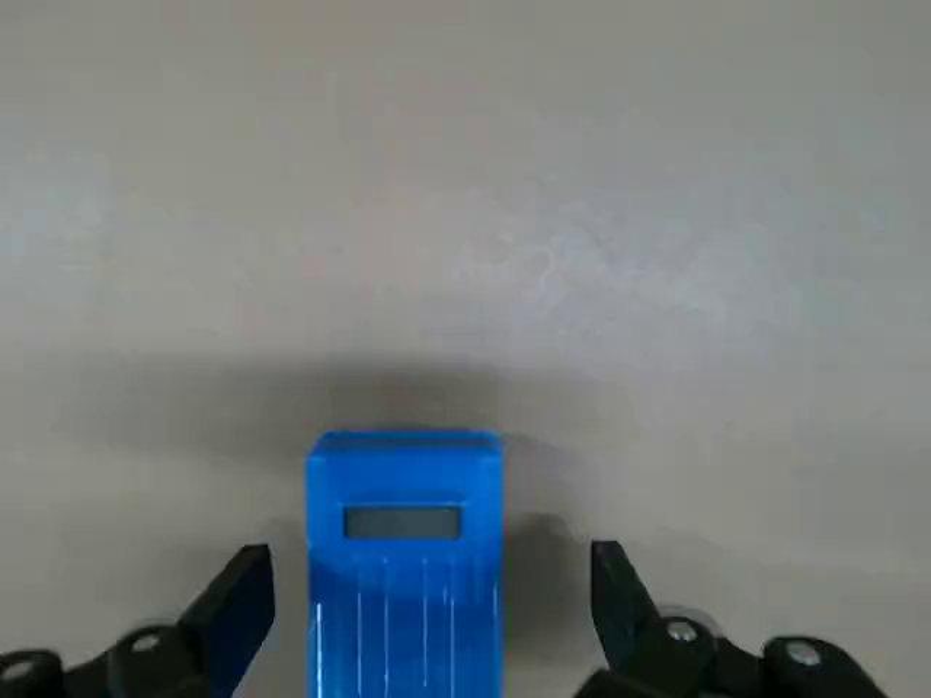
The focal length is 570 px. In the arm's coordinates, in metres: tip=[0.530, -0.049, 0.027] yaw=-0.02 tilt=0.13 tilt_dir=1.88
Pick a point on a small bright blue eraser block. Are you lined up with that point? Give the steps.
Small bright blue eraser block: pixel (406, 541)
Spot straight below the gripper: (436, 548)
Gap right in the image ≈ -0.007 m
Gap up in the image ≈ 0.006 m
Image right, in the arm's axes = (cos(yaw), sin(yaw)) = (cos(-0.02), sin(-0.02)) = (1.000, -0.020)
Image up, in the arm's axes = (-sin(yaw), cos(yaw)) = (0.020, 1.000)
Move = gap right × image right + gap up × image up = -0.007 × (1.000, -0.020) + 0.006 × (0.020, 1.000) = (-0.007, 0.006) m
Target = tip + move = (0.530, -0.049) + (-0.007, 0.006) = (0.523, -0.043) m
Distance to move = √((-0.007)² + 0.006²) = 0.009 m
Lined up (within 0.02 m)? 0.009 < 0.02, so yes
